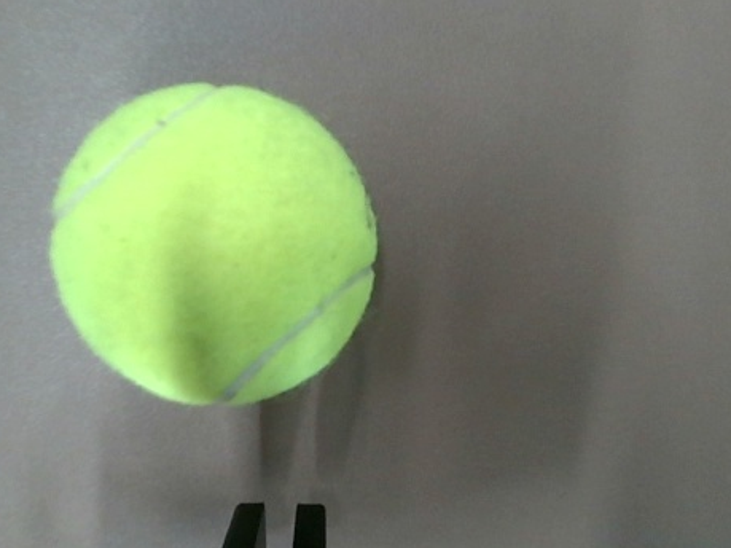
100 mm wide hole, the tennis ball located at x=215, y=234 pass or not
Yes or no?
yes
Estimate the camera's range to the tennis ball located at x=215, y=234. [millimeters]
approximately 110 mm
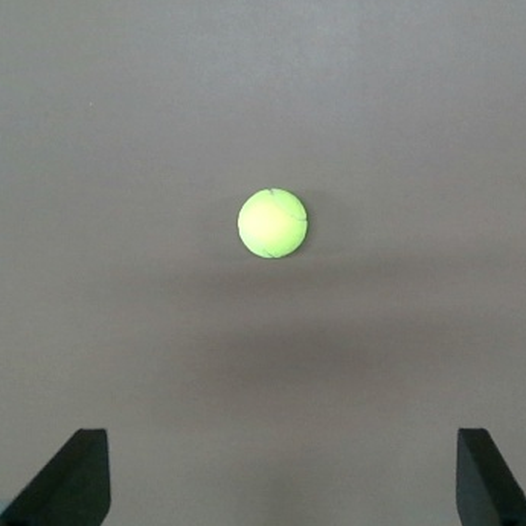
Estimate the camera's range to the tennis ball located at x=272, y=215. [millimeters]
approximately 550 mm
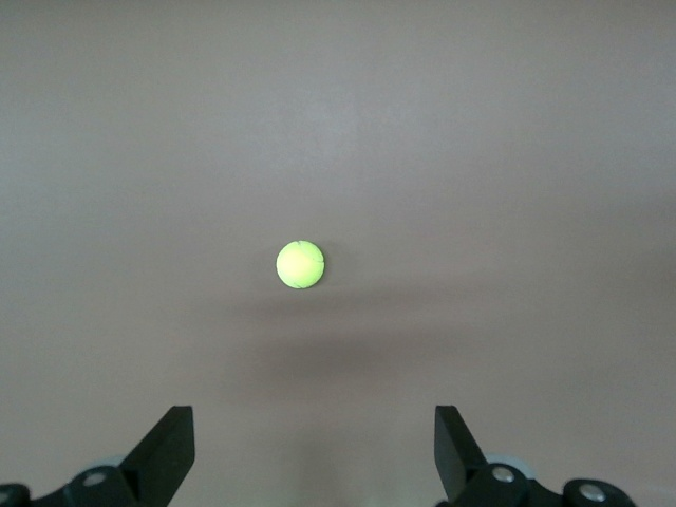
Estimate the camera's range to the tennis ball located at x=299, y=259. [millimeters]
approximately 552 mm
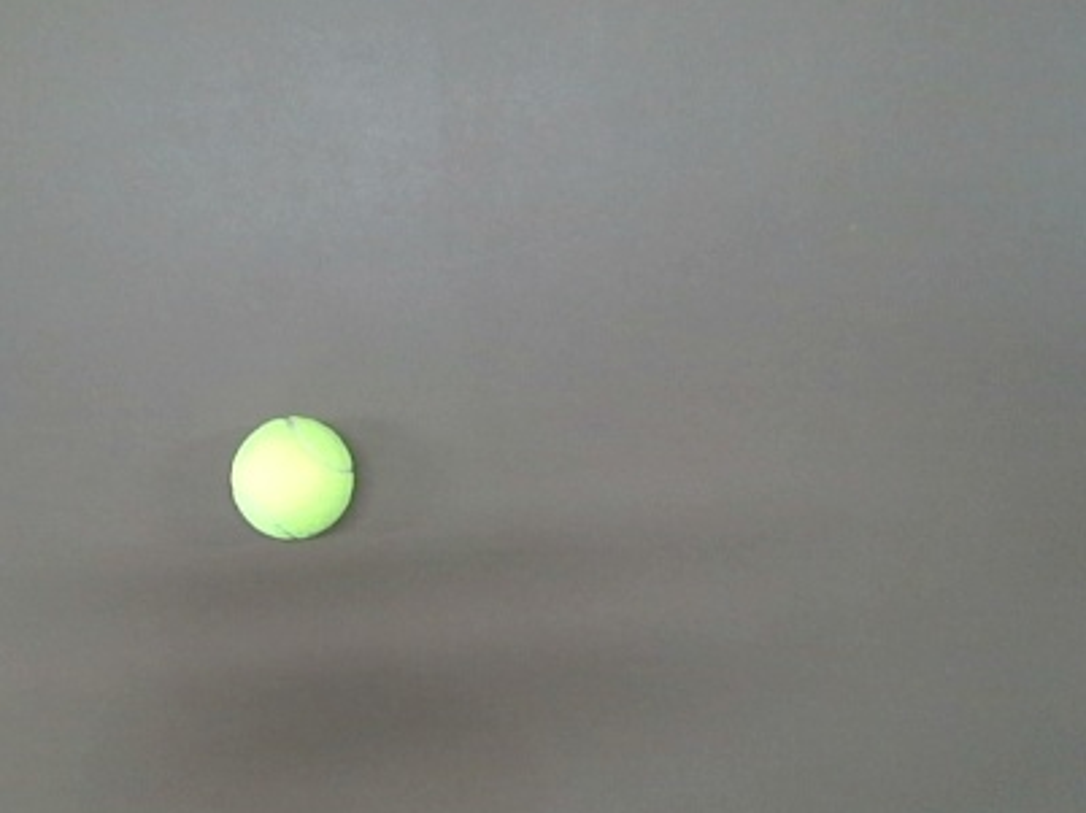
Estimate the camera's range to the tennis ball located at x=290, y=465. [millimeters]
approximately 551 mm
